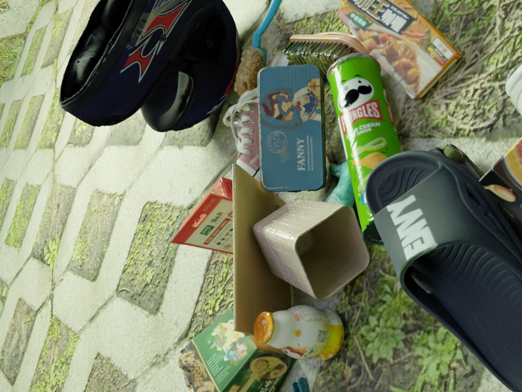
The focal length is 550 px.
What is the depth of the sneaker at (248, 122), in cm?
84.9
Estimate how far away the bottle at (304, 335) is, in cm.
64.8
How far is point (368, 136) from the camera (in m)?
0.630
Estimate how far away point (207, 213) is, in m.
0.786
